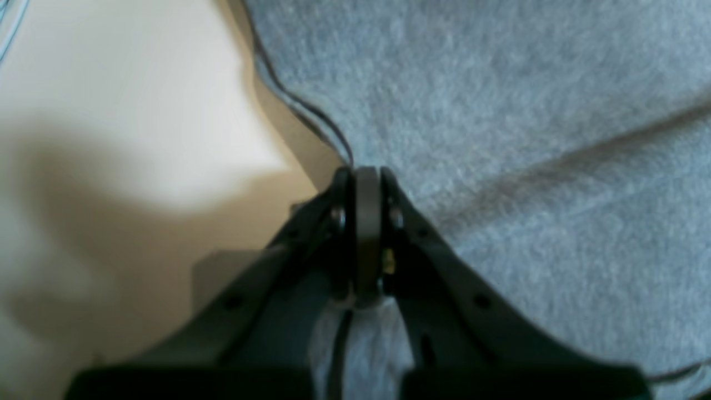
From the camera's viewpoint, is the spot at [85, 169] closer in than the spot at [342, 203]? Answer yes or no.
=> No
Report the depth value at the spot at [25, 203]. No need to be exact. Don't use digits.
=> One hundred forty-four millimetres
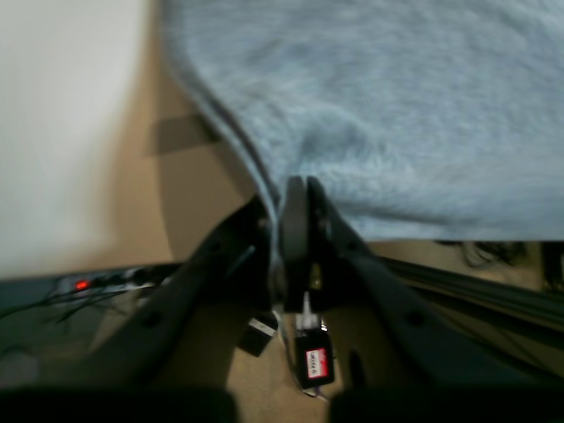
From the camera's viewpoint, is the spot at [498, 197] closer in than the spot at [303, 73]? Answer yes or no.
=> No
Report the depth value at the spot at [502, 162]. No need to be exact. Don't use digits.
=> One hundred eighty-four millimetres
